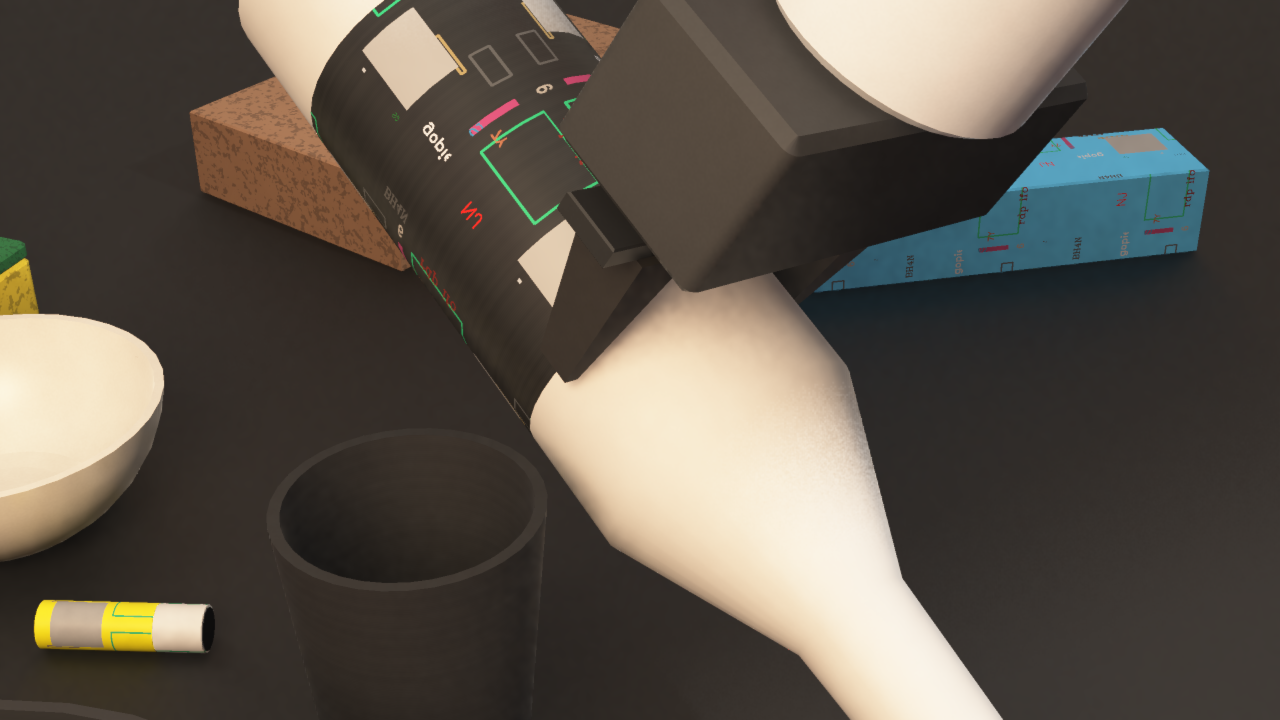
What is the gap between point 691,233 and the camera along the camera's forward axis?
1.286ft

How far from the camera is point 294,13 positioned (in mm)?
503

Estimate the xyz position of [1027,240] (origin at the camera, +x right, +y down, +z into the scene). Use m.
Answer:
(0.154, -0.048, 0.741)

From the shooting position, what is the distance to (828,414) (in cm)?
45.5

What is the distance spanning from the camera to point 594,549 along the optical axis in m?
0.592

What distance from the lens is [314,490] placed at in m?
0.458

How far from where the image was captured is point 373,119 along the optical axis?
19.27 inches

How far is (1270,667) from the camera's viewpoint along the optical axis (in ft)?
1.771

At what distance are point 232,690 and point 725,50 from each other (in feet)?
0.855

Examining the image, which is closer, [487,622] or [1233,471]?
[487,622]

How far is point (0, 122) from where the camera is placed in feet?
2.909

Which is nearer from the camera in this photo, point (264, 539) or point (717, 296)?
point (717, 296)

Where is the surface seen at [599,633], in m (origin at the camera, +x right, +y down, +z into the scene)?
(-0.012, 0.082, 0.557)

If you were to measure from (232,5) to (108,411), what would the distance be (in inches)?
17.48

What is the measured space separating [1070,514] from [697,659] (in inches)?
5.58

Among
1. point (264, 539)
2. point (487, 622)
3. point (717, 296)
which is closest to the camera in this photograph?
point (487, 622)

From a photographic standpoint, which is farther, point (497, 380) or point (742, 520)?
point (497, 380)

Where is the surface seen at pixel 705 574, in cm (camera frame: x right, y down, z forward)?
(1.6, 5.2, 45.5)

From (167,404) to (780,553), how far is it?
0.996ft

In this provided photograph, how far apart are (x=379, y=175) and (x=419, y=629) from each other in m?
0.133

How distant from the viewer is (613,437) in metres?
0.453

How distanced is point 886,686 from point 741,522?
0.052 metres

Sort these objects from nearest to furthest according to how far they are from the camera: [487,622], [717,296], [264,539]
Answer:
1. [487,622]
2. [717,296]
3. [264,539]
